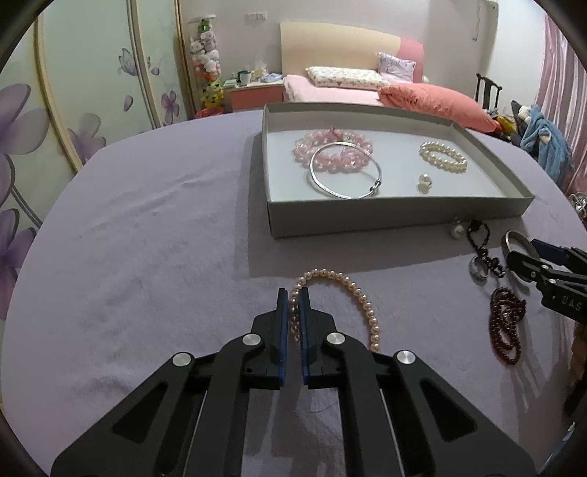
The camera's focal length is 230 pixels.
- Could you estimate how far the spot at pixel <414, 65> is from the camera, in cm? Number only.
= 152.6
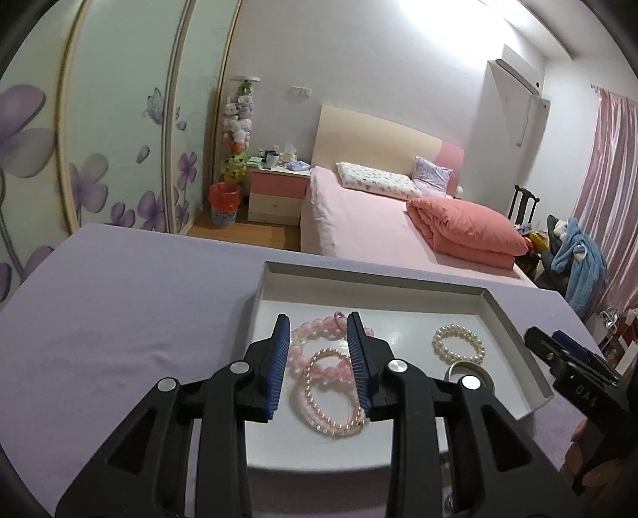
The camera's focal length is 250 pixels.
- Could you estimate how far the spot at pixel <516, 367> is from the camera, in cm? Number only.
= 22.1
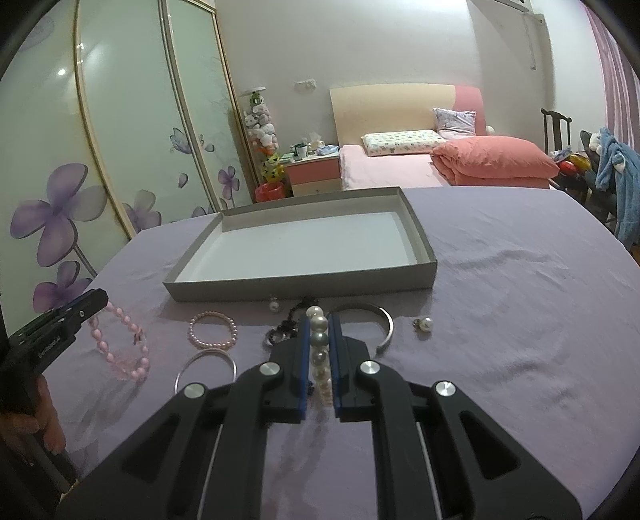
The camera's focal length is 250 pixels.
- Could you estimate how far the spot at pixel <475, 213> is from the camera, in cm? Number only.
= 34.0
